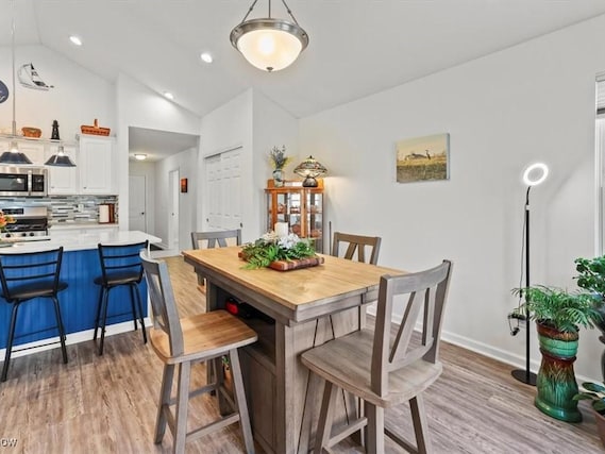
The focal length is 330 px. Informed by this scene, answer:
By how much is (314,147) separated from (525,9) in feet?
8.94

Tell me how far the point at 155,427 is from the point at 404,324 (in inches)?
59.9

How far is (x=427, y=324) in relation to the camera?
1371 mm

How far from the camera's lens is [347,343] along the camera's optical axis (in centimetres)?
158

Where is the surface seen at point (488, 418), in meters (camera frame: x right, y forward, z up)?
(1.15, 2.05, -1.18)

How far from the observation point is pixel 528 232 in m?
2.54

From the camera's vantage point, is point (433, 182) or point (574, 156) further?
point (433, 182)

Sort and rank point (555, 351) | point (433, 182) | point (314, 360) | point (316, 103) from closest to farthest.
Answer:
point (314, 360), point (555, 351), point (433, 182), point (316, 103)

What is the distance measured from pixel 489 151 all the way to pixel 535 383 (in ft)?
5.96

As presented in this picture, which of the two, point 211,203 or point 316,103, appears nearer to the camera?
point 316,103

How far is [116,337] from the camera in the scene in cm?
320

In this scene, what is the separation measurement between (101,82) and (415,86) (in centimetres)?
519

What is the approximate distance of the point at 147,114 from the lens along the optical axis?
5.45 metres

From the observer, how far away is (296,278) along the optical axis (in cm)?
170

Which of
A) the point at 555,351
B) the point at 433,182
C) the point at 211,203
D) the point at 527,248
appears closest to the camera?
the point at 555,351

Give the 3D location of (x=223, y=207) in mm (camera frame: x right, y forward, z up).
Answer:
(-1314, 5465, 319)

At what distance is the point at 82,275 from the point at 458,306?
11.7ft

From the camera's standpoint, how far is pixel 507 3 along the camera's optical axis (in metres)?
2.28

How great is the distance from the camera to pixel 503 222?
108 inches

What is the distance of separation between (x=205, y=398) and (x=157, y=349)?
2.92 ft

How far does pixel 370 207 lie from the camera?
385 centimetres

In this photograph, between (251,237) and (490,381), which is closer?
(490,381)

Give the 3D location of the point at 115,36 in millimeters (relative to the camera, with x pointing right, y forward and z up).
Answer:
(-2465, 4295, 2505)
